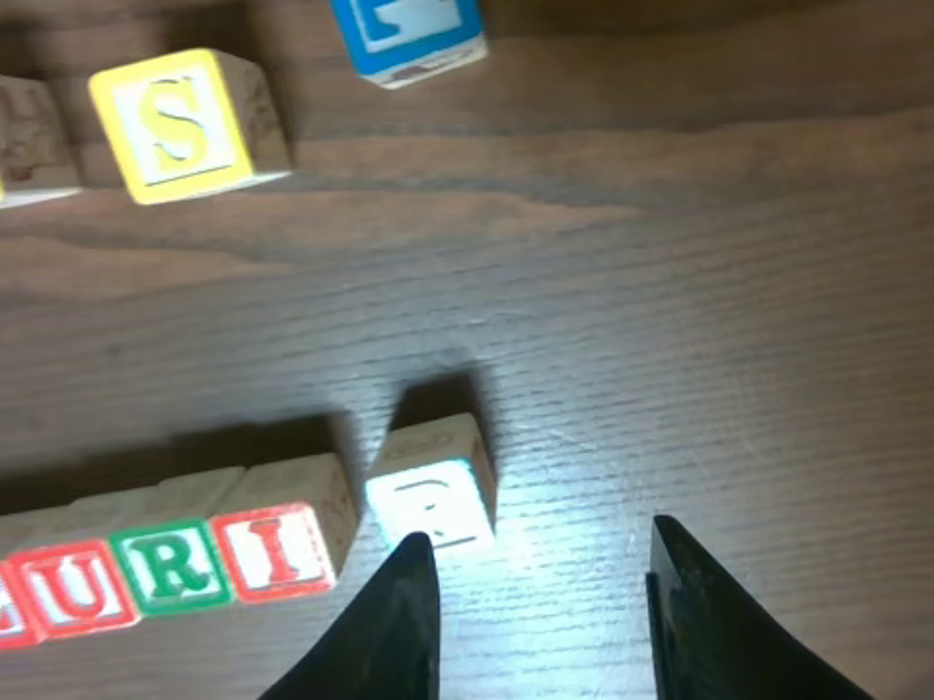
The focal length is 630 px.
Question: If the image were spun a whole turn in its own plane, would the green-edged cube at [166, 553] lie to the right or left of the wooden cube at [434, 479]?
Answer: left

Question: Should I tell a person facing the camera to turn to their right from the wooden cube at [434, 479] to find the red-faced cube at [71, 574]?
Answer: yes

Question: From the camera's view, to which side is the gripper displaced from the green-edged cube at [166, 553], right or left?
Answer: right

